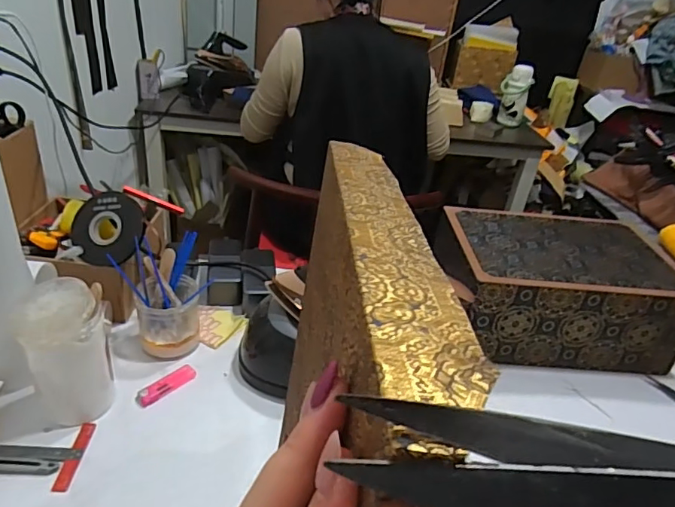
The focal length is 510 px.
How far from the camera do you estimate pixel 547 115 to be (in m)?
2.183

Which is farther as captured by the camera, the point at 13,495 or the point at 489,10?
the point at 489,10

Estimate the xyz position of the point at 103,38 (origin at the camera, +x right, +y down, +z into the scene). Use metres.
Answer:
(-0.615, -0.565, 1.333)

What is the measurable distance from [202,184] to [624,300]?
1540mm

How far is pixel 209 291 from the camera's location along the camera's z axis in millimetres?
785

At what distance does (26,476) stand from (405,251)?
0.520 m

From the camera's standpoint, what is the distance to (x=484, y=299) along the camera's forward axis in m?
0.693

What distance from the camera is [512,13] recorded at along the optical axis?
2.044 metres

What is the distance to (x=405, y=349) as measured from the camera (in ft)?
0.463

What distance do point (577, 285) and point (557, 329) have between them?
0.243 feet

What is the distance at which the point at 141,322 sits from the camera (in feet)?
2.218

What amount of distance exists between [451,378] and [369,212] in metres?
0.121

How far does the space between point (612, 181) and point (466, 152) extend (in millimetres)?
539

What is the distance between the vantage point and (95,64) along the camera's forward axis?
1302 mm

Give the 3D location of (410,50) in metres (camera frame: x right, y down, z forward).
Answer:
(0.178, -0.496, 1.258)

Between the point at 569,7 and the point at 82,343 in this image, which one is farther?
the point at 569,7

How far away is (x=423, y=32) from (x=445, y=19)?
0.211 metres

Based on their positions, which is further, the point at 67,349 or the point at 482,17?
the point at 482,17

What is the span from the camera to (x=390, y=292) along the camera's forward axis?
0.171 m

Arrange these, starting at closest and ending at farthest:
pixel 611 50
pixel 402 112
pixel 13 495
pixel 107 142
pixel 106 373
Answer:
pixel 13 495 < pixel 106 373 < pixel 402 112 < pixel 107 142 < pixel 611 50

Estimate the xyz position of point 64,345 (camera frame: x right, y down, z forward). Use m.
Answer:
(-0.282, 0.095, 0.519)

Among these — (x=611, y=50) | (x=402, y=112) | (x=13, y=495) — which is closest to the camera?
(x=13, y=495)

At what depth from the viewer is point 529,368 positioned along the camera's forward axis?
2.479 feet
